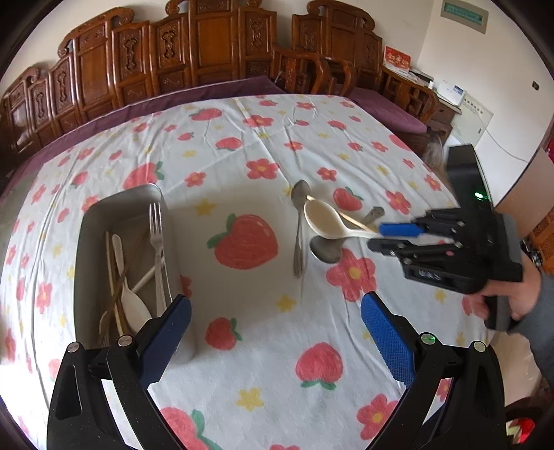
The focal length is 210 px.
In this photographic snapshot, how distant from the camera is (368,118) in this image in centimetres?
53.0

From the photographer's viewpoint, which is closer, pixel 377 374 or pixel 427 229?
pixel 377 374

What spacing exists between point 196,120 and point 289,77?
0.657 metres

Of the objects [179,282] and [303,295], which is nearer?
[179,282]

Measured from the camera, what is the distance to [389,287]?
0.778ft

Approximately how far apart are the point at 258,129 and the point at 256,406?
461 mm

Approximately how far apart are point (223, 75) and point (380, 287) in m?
1.215

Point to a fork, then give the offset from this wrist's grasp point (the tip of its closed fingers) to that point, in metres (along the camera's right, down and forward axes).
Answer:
(156,235), offset (-0.145, -0.035, 0.098)

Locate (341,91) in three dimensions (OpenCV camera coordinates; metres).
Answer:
(0.259, -0.576, 0.681)

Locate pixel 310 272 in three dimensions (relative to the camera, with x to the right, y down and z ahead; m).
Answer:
(0.038, 0.042, 0.240)

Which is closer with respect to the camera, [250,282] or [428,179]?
[250,282]

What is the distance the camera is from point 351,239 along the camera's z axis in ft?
0.893

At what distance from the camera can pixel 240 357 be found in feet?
0.596

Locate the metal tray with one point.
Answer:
[86,222]

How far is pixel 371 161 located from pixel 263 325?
1.199ft

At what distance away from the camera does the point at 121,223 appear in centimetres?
24.6

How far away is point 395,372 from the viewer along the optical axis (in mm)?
64

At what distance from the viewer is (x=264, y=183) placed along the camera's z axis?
1.030 ft

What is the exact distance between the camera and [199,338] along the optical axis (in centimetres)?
18.7

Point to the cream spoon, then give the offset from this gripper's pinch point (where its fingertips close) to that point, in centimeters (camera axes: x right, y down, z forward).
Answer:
[323,218], offset (6.0, -5.6, 13.3)
